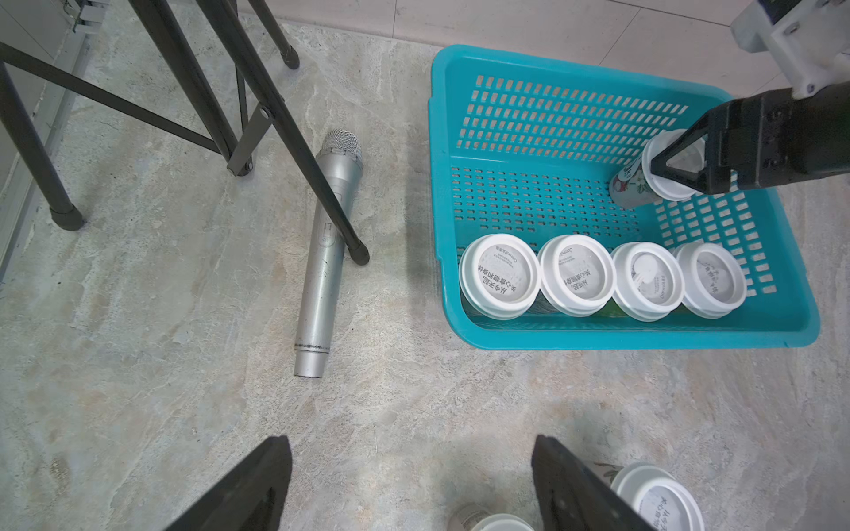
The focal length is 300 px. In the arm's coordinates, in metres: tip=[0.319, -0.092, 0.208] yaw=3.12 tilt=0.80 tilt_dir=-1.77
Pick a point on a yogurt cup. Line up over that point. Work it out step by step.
Yogurt cup: at (627, 191)
Going straight down, the gripper lands at: (376, 402)
Gap right in the image ~ 0.295 m
Gap up in the image ~ 0.224 m
Image right, in the arm's axes = (cos(yaw), sin(yaw)) = (cos(3.12), sin(3.12)) = (-1.000, 0.022)
Image up, in the arm's axes = (-sin(yaw), cos(yaw)) = (-0.022, -1.000)
Move = gap right * image right + gap up * image up = 0.295 * (-1.000, 0.022) + 0.224 * (-0.022, -1.000) = (-0.300, -0.218) m
New position = tip + move = (0.319, -0.092) + (-0.300, -0.218) = (0.019, -0.310) m
Length of the move = sqrt((-0.300)**2 + (-0.218)**2) = 0.371 m
Lined up to begin with (within 0.02 m)? 0.371 >= 0.02, so no
